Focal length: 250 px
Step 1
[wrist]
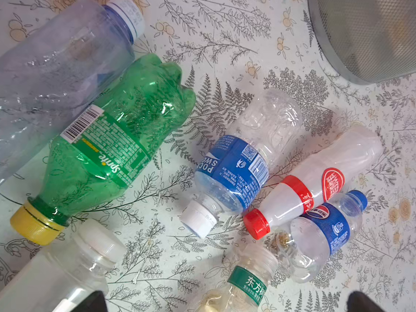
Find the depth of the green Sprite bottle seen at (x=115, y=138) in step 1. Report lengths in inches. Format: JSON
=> {"answer_in": 7.3}
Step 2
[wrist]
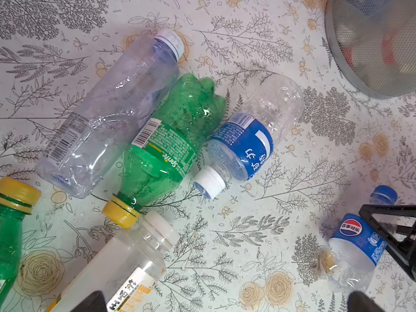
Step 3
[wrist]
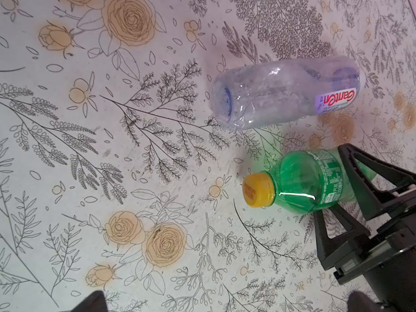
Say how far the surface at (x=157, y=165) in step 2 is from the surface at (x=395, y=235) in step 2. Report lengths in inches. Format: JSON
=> {"answer_in": 12.9}
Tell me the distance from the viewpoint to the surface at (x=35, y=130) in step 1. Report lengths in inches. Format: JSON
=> {"answer_in": 7.0}
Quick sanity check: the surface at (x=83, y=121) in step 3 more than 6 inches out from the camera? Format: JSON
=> {"answer": true}
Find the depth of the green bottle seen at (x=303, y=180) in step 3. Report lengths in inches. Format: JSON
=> {"answer_in": 8.8}
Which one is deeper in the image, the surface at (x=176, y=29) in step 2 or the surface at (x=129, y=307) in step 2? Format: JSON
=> {"answer": "surface at (x=176, y=29) in step 2"}
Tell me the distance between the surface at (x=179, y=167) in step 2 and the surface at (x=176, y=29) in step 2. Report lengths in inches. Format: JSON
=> {"answer_in": 7.1}
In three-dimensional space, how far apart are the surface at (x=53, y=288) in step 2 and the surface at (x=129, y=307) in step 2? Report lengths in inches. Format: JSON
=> {"answer_in": 3.4}
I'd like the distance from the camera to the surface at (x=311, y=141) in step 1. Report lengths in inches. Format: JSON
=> {"answer_in": 13.6}
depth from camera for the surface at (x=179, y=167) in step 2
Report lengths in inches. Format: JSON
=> {"answer_in": 9.4}
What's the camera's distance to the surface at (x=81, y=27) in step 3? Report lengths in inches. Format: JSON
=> {"answer_in": 7.7}
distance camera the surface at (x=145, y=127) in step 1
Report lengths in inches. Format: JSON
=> {"answer_in": 7.8}
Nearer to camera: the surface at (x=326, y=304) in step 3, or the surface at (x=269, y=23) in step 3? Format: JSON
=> {"answer": "surface at (x=269, y=23) in step 3"}
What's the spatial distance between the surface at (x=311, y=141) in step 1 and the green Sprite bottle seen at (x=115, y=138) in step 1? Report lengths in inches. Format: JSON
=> {"answer_in": 10.6}
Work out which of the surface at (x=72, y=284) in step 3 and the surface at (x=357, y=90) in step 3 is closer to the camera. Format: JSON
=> {"answer": "surface at (x=72, y=284) in step 3"}
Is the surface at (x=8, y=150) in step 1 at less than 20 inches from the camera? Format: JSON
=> {"answer": true}
